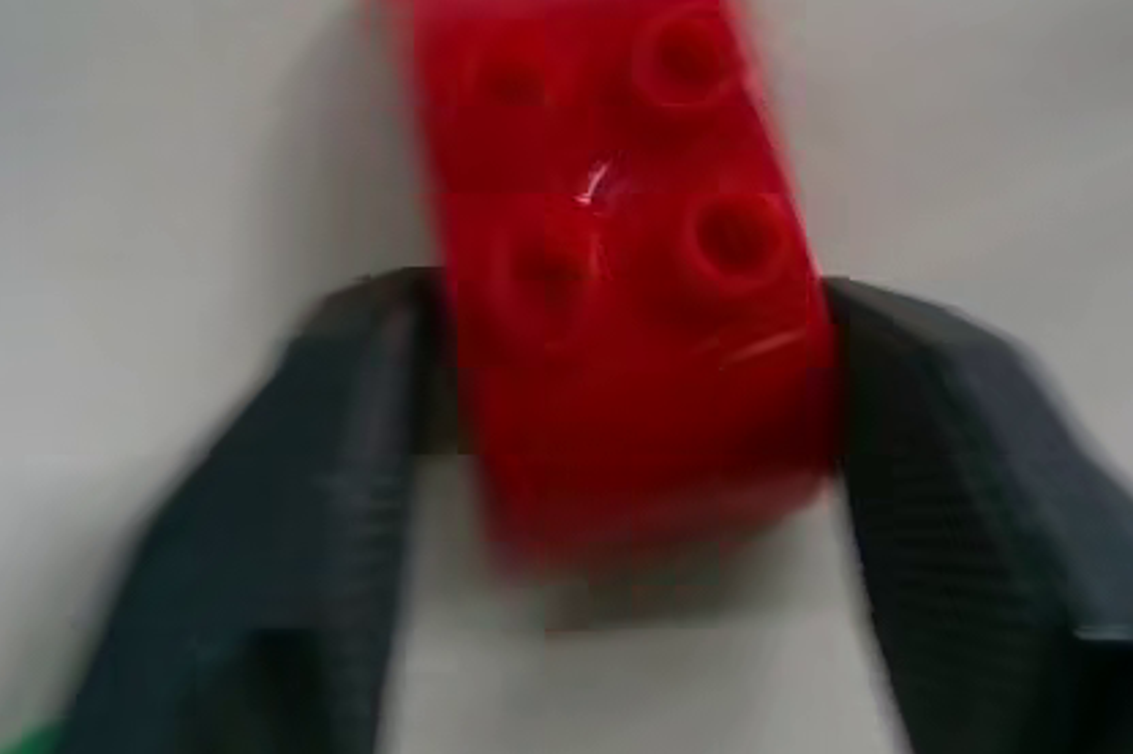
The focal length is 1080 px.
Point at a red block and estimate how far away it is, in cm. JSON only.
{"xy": [614, 240], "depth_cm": 8.9}
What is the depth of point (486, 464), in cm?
8.9
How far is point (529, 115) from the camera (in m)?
0.092
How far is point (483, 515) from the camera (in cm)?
9.5
